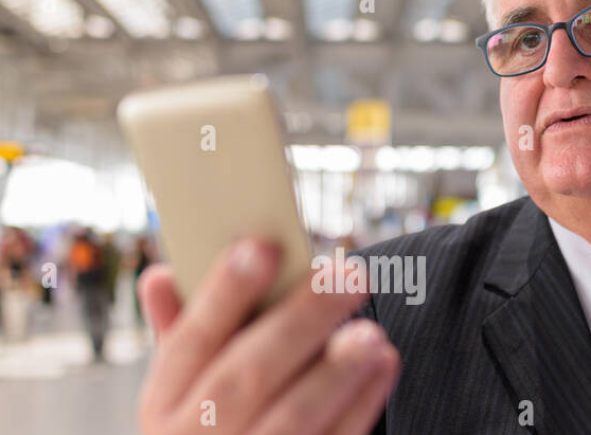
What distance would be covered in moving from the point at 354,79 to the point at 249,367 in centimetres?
3122

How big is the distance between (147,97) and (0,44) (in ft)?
92.2

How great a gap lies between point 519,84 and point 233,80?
97cm

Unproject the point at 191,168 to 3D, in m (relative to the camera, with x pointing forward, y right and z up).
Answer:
(0.75, -0.08, 0.04)

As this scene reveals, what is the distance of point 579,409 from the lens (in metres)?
1.37

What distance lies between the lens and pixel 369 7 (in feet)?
20.5

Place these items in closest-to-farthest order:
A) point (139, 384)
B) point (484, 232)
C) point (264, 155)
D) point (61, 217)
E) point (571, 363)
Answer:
point (264, 155), point (571, 363), point (484, 232), point (139, 384), point (61, 217)

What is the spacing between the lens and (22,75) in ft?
95.2

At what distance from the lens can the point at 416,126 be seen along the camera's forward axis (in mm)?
31687

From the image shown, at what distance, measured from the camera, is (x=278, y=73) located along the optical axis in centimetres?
3009

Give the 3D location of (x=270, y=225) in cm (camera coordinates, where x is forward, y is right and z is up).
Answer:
(75, -2, -1)

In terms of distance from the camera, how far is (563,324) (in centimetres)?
147

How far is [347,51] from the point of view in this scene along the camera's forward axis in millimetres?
29634

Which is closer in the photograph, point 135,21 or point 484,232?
point 484,232

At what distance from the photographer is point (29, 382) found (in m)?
12.1

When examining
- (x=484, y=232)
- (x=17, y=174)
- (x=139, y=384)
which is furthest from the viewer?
(x=17, y=174)

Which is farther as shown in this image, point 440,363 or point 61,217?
point 61,217

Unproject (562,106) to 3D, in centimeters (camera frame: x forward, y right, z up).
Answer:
(153, 44, 18)

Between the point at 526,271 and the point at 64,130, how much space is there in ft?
114

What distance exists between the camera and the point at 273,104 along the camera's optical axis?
71 centimetres

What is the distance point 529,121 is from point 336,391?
98cm

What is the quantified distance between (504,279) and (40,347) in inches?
616

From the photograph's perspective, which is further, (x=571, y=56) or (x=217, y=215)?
(x=571, y=56)
